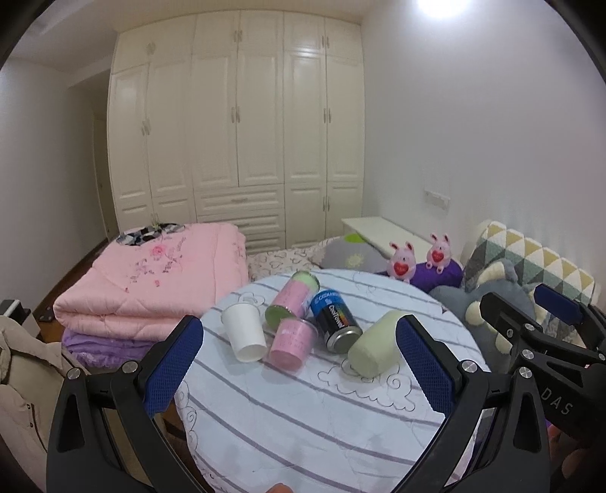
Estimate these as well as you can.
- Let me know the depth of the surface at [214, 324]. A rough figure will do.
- 43 centimeters.
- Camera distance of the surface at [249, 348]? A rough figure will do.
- 33 centimeters.
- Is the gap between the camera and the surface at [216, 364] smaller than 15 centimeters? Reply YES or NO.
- NO.
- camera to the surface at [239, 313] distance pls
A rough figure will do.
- 37 centimeters.
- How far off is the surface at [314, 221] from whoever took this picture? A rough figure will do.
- 219 centimeters.
